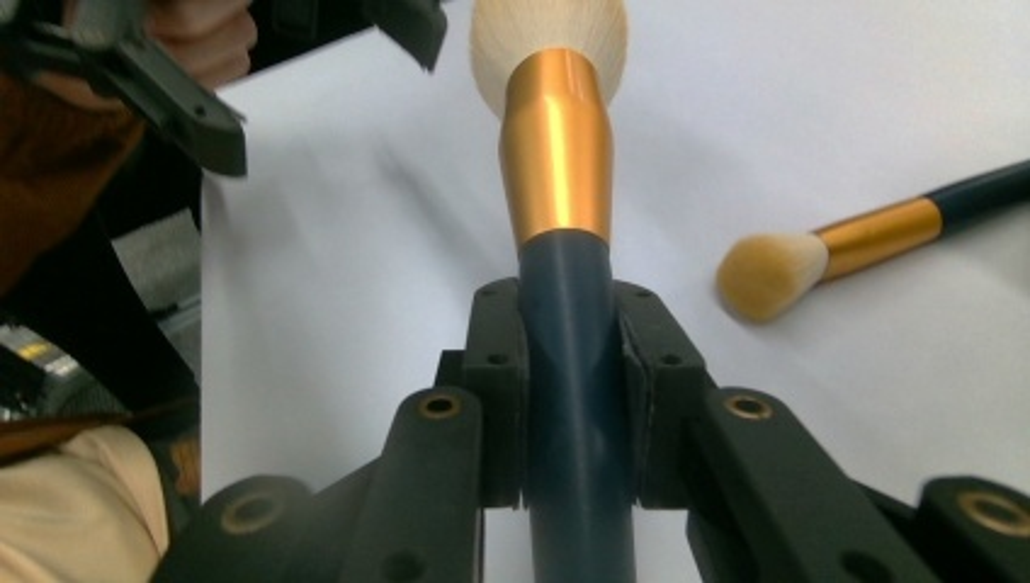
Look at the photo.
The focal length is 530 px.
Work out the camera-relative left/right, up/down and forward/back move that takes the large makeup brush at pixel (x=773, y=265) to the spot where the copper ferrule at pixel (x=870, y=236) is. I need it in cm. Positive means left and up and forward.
-3.8, +1.1, +0.7
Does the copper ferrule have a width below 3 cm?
Yes
